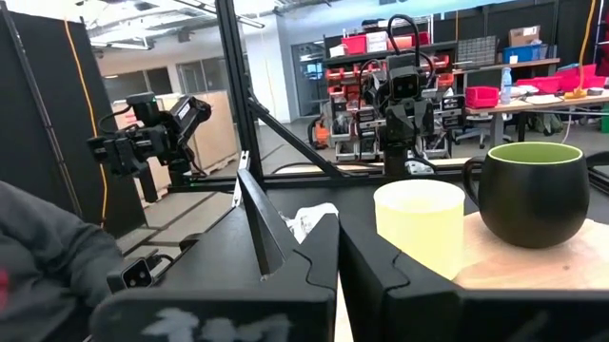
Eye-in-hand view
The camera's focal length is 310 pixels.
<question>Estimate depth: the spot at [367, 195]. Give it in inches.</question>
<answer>25.9 inches</answer>
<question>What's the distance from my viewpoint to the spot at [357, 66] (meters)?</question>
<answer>2.106 meters</answer>
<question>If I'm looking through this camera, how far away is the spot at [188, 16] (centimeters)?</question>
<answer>444.9 centimeters</answer>
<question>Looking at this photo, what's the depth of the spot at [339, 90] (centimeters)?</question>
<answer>225.0 centimeters</answer>
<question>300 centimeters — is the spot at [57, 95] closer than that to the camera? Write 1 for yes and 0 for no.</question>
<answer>1</answer>
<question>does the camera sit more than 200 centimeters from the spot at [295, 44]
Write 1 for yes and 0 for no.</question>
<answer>1</answer>
